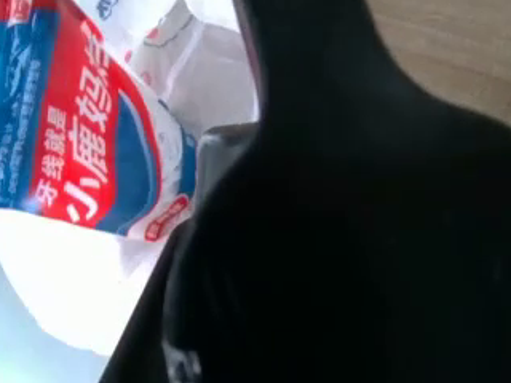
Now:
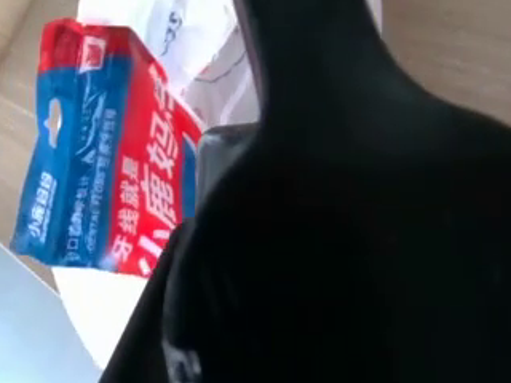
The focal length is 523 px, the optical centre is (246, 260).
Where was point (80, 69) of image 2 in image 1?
[8, 22]
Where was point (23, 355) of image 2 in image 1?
[17, 335]
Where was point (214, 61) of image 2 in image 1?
[161, 25]
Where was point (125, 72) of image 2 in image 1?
[51, 25]
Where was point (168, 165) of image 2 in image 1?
[100, 118]
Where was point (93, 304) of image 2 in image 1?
[25, 251]
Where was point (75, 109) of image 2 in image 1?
[3, 60]
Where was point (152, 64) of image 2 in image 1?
[84, 21]
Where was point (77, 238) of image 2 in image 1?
[0, 181]
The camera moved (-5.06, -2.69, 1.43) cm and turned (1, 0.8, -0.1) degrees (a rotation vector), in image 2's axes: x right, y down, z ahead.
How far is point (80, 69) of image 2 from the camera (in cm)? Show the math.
In image 1: (8, 22)
Lens distortion: small
With the camera's turn undone = (8, 22) rotated by (-1, -0.8, 0.1) degrees = (1, 31)
Disparity in x = 1 - 80 = -79 px
Pixels from centre = 1 - 246 = -245 px
Depth = (focal length × move right - pixels from centre × move ahead) / disparity = (523 × (-5.06) - (-245) × 1.43) / (-79) = (-2646.38 - (-350.35)) / (-79) = -2296.03 / (-79) = 29.1 cm
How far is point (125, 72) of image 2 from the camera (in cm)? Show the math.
In image 1: (51, 25)
Lens distortion: small
With the camera's turn undone = (51, 25) rotated by (-1, -0.8, 0.1) degrees = (45, 34)
Disparity in x = 45 - 125 = -80 px
Pixels from centre = 45 - 246 = -201 px
Depth = (focal length × move right - pixels from centre × move ahead) / disparity = (523 × (-5.06) - (-201) × 1.43) / (-80) = (-2646.38 - (-287.43)) / (-80) = -2358.95 / (-80) = 29.5 cm
